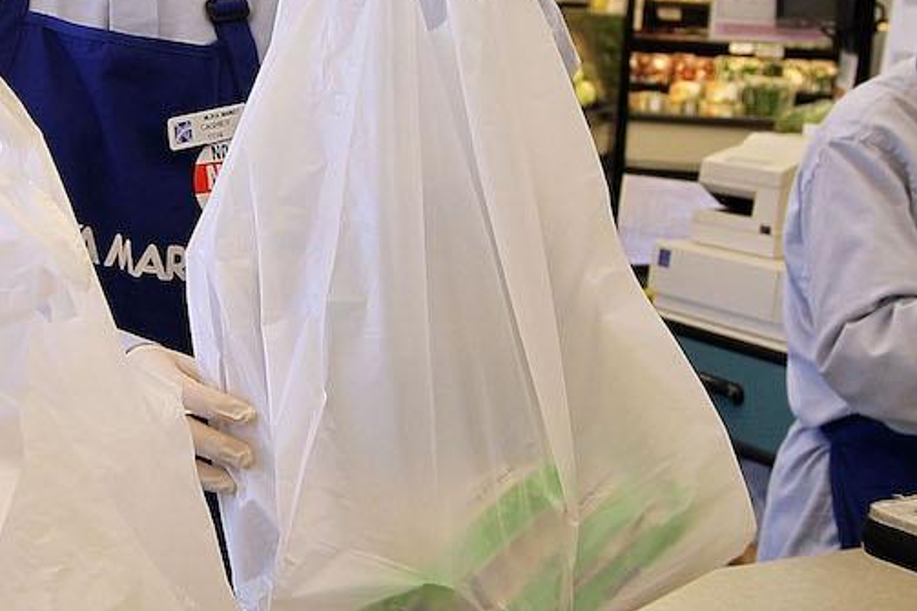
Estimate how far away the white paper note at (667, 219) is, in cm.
404.7
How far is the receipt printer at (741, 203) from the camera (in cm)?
311.1
